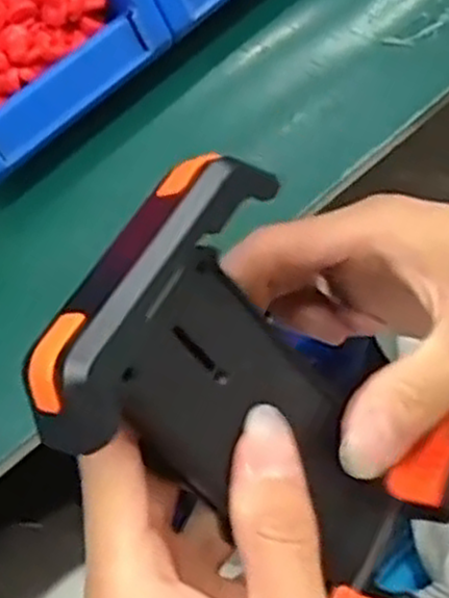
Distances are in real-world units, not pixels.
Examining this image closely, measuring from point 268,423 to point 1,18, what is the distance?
0.789 feet

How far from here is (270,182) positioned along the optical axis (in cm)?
22.2

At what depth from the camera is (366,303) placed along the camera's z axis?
0.325 metres

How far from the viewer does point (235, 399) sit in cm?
23.5

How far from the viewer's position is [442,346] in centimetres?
26.4

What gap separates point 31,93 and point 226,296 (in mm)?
175

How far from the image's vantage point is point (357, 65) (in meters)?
0.422

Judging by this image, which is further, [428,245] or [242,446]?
[428,245]

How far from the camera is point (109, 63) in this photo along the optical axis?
373 mm

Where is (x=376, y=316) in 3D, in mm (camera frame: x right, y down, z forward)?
(60, 6, 325)

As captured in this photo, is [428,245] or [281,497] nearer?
[281,497]

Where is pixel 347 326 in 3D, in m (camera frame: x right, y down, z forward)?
(0.048, 0.010, 0.327)

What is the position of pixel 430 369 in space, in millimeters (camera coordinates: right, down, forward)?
(64, 21, 261)

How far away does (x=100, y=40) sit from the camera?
1.199ft

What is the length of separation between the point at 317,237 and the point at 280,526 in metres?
0.096

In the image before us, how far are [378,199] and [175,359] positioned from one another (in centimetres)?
10.1

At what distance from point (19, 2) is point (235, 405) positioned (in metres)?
0.233

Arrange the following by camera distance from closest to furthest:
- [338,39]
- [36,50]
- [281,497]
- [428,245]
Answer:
[281,497] < [428,245] < [36,50] < [338,39]

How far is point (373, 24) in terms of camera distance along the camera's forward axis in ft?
1.417

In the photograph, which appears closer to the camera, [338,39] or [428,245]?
[428,245]

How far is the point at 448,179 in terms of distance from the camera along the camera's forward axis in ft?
2.358

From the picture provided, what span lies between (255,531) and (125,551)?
0.035 metres

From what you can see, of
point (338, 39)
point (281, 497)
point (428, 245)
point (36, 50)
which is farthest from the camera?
point (338, 39)
